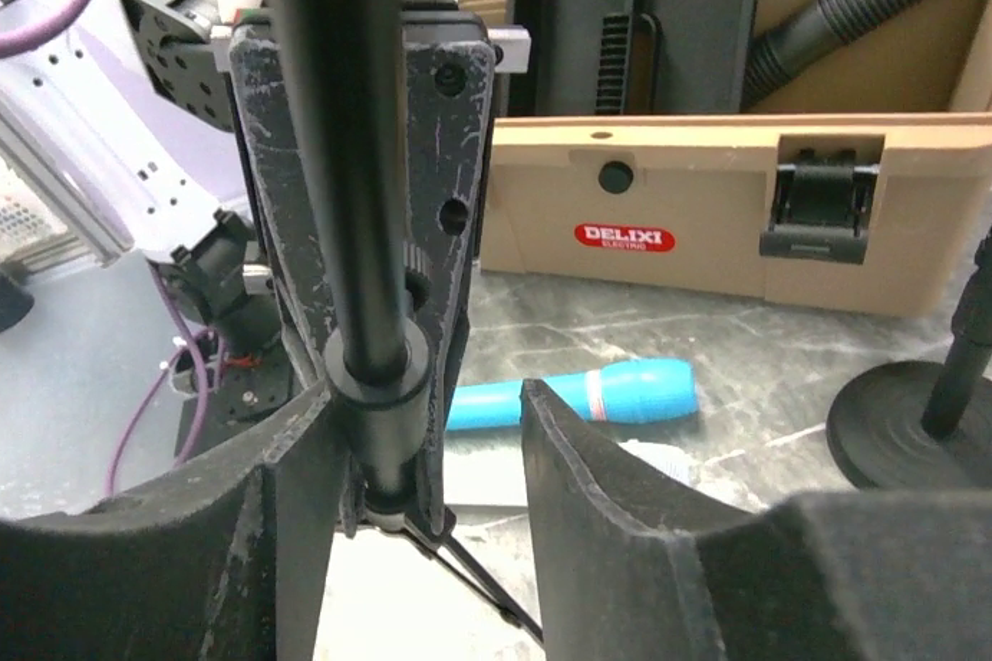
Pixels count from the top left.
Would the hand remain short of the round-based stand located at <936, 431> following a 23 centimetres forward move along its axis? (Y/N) N.
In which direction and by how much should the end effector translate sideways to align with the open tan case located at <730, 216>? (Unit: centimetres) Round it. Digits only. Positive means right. 19
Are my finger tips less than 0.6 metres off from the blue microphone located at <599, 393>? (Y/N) Y.
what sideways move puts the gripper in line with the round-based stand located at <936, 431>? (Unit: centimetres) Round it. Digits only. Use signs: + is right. 29
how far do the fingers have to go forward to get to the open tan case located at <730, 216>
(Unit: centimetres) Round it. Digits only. 24
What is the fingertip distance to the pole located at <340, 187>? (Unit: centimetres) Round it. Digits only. 9
